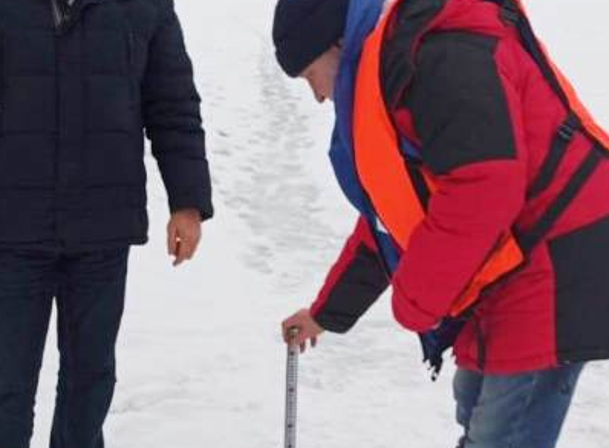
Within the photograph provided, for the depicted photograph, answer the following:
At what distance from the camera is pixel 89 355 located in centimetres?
343

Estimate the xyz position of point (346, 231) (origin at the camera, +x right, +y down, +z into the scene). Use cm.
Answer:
(32, 6, 762)

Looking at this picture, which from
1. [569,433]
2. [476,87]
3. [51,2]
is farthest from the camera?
[569,433]

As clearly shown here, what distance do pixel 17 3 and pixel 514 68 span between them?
1.58 metres

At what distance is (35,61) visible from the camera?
3.08m

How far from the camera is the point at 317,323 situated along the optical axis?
3109 mm

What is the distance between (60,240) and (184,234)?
19.2 inches

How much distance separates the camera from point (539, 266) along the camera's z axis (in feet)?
8.10

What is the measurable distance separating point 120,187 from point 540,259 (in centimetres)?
147

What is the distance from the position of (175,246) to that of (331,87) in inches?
44.0

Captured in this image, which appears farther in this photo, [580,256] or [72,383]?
[72,383]

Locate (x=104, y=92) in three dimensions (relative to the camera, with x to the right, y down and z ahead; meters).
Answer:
(-0.65, -0.43, 3.20)

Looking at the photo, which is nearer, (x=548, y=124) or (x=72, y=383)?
(x=548, y=124)

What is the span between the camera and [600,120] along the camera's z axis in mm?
13707

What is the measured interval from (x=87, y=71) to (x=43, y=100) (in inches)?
6.7

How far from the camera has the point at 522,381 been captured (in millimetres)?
2562

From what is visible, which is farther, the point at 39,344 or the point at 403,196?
the point at 39,344

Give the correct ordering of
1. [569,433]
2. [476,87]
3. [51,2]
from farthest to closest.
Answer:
[569,433] → [51,2] → [476,87]

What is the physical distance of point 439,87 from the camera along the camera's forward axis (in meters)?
2.27

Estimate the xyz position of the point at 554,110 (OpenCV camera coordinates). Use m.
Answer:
(0.61, -0.28, 2.44)

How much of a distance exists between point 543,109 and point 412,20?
0.39 m

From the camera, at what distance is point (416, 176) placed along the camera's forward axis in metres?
2.46

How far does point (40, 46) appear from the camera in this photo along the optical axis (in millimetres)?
3079
